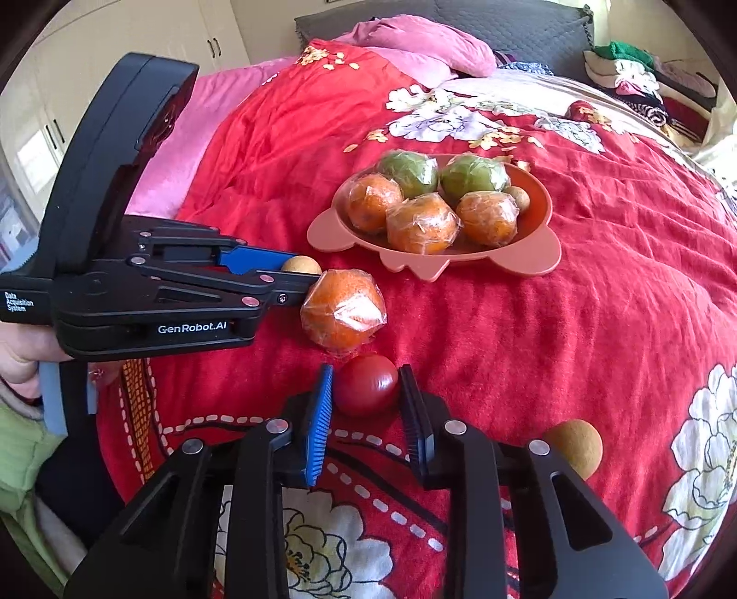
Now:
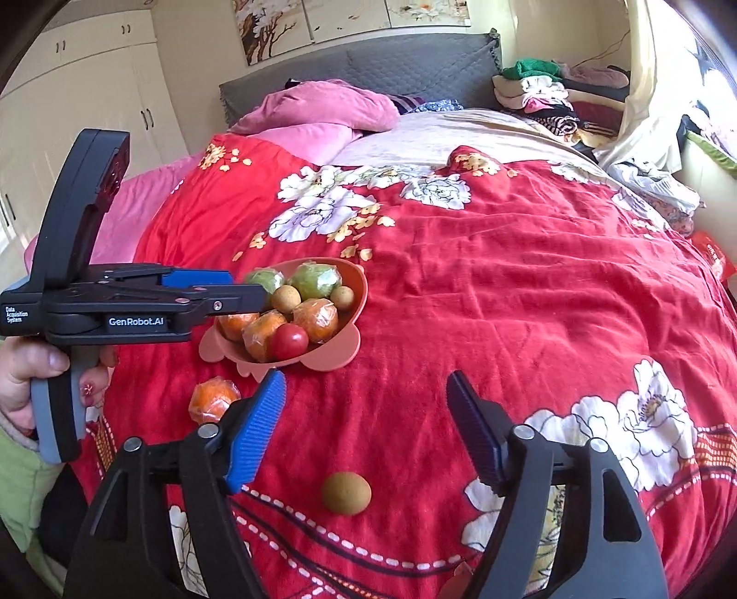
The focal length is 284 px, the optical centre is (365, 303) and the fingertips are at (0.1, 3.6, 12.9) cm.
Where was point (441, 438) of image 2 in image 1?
[657, 379]
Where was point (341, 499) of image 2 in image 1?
[587, 456]
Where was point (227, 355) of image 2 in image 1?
[360, 242]
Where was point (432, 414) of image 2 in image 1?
[648, 349]
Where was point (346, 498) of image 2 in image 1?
[592, 455]
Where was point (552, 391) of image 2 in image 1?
[722, 348]
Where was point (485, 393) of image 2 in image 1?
[686, 335]
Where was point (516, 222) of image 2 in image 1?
[658, 181]
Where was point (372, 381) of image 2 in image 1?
[584, 298]
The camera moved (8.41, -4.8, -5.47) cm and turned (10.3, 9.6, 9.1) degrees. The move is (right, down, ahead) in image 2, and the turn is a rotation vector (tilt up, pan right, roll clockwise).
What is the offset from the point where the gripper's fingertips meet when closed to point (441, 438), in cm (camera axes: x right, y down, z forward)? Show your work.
Match in image 1: (657, 379)
Lens distortion: too large to triangulate
Depth ≈ 14.5 cm
Right of the camera ≈ 4.4 cm
Down from the camera ≈ 7.7 cm
From the fingertips = (right, down, depth) − fingertips = (4.4, 7.7, 14.5) − (0.1, 3.6, 12.9) = (4.3, 4.1, 1.6) cm
Between the fingers? no
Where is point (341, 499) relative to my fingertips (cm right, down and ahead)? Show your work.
Match in image 1: (587, 456)
Lens distortion: too large to triangulate
Depth ≈ 12.3 cm
Right of the camera ≈ -1.2 cm
Down from the camera ≈ 10.3 cm
From the fingertips = (right, down, depth) − fingertips = (-1.2, 10.3, 12.3) − (0.1, 3.6, 12.9) = (-1.3, 6.7, -0.6) cm
Between the fingers? no
